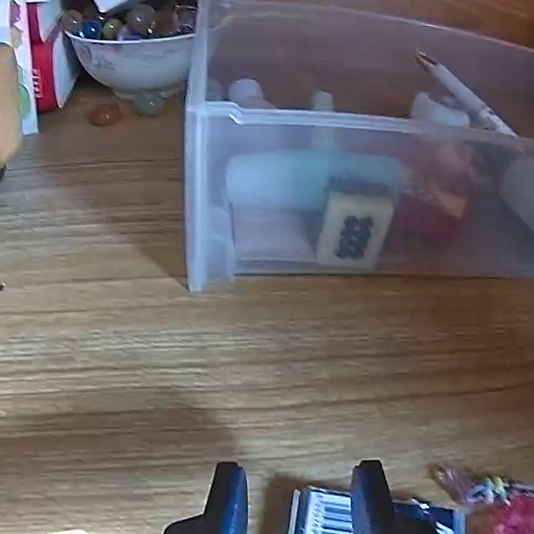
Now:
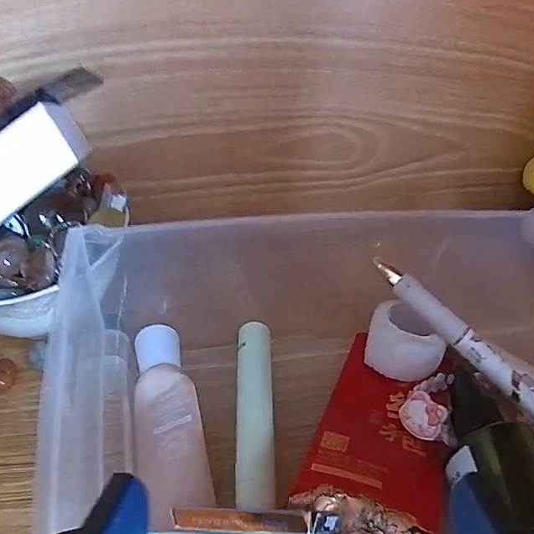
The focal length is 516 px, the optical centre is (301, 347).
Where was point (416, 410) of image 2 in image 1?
[447, 151]
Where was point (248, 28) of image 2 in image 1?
out of view
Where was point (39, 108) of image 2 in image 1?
out of view
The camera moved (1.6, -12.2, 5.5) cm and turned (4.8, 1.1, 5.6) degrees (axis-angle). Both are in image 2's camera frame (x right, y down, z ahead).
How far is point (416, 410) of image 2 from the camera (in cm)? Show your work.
In image 1: (447, 151)
Lens distortion: too large to triangulate
Depth by eye ≈ 21.9 cm
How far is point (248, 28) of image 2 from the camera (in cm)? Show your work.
In image 1: out of view, so can't triangulate
Depth by eye ≈ 24.5 cm
